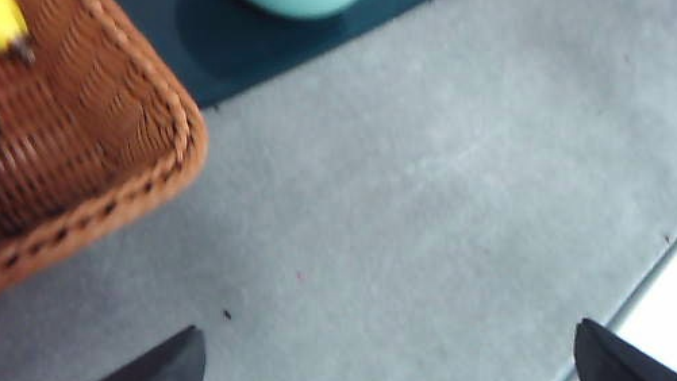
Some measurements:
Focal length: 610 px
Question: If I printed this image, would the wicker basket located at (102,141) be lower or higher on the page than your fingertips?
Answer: higher

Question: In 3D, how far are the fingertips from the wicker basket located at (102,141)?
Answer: approx. 9.9 inches

